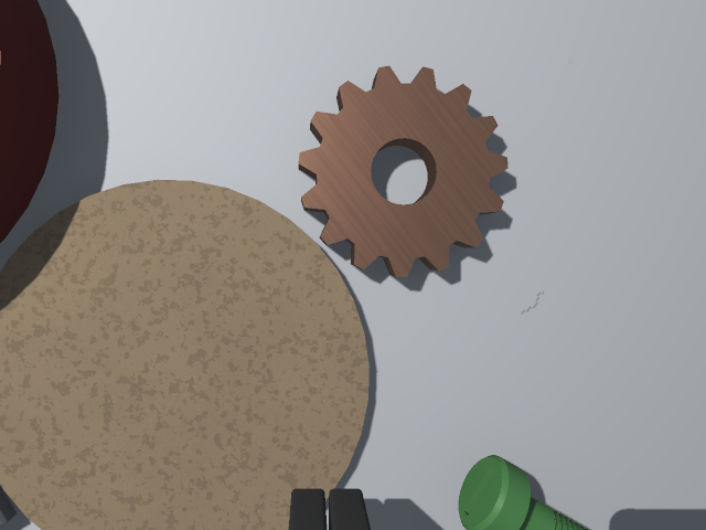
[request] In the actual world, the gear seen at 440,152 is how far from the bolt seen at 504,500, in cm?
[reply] ~8.1 centimetres
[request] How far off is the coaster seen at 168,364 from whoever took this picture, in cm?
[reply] ~11.7 centimetres
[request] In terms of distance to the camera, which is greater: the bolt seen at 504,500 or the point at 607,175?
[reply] the point at 607,175
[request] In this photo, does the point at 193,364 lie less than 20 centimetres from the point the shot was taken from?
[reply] yes
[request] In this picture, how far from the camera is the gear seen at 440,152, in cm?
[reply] ~12.0 centimetres
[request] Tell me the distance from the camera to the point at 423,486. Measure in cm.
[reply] ~13.0 centimetres
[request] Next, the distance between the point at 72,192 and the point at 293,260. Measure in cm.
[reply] ~5.9 centimetres
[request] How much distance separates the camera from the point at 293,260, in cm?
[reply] ~12.0 centimetres
